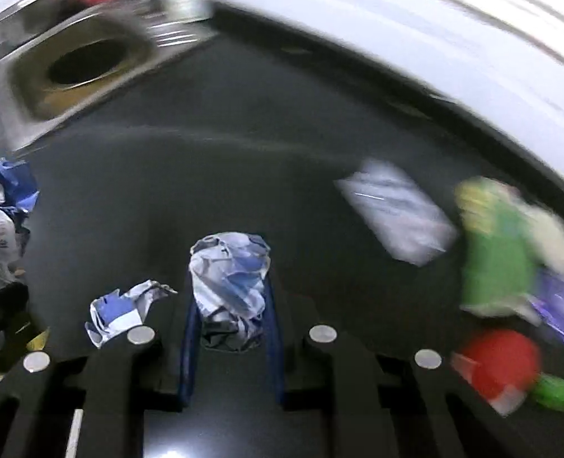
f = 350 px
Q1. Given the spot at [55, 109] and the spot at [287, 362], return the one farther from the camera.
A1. The spot at [55, 109]

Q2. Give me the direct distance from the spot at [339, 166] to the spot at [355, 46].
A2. 20.3 centimeters

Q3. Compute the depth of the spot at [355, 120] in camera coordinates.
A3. 42.0 centimeters

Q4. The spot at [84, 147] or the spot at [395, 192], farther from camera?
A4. The spot at [84, 147]

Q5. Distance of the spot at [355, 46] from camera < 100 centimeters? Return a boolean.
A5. True

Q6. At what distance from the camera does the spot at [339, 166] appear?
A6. 38.0 centimeters

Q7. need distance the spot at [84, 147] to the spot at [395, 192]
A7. 40.2 centimeters

